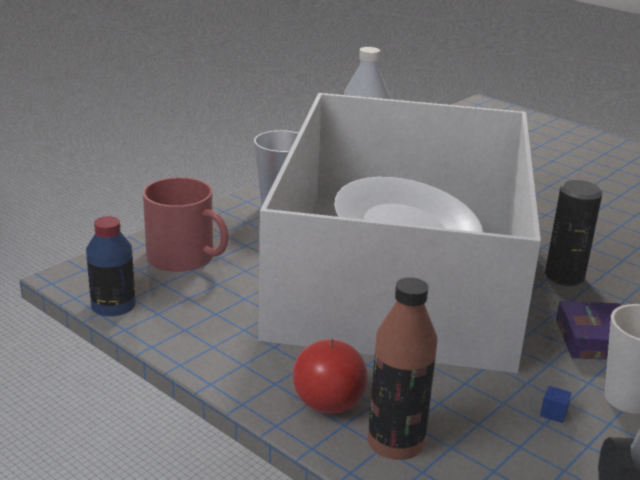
**How much farther into the scene does the can @ (573, 232) lie than the bottle @ (403, 374)? In meters, please. Return JSON.**
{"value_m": 0.320}

**camera to the box @ (586, 328) distance pls
In meters, please. Return JSON.**
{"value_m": 1.072}

**farther from camera: the point at (231, 186) than the mug @ (181, 225)? Return JSON.**
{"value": true}

